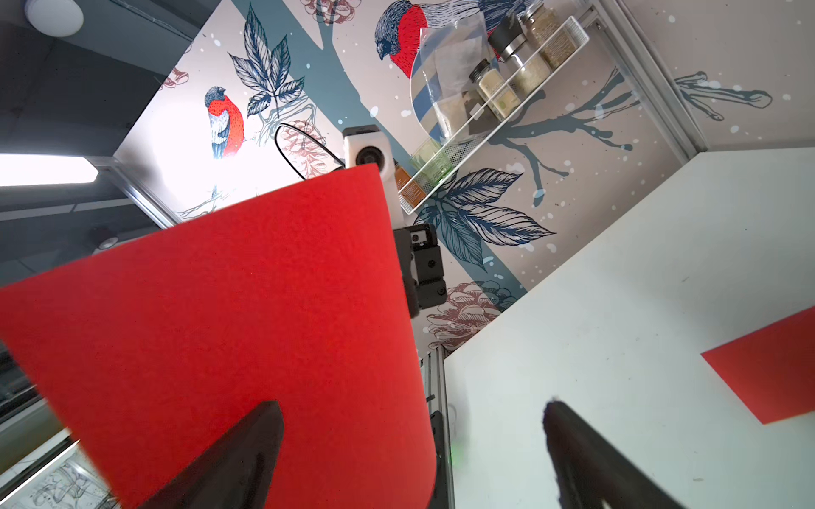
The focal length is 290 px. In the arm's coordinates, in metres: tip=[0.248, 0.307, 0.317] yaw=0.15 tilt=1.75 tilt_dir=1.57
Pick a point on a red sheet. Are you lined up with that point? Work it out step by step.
Red sheet: pixel (250, 306)
Going straight down, the gripper lands at: (410, 414)
Error right in the image ≈ -0.015 m
Error up in the image ≈ 0.001 m
Image right, in the arm's axes = (cos(yaw), sin(yaw)) = (cos(0.15), sin(0.15)) = (0.989, 0.149)
Image up, in the arm's axes = (-sin(yaw), cos(yaw)) = (-0.149, 0.989)
Move = error right × image right + error up × image up = -0.015 × (0.989, 0.149) + 0.001 × (-0.149, 0.989) = (-0.015, -0.001) m
Target = tip + move = (0.248, 0.307) + (-0.015, -0.001) = (0.233, 0.306) m
Distance to move = √((-0.015)² + (-0.001)²) = 0.015 m
Lined up (within 0.02 m)? 0.015 < 0.02, so yes
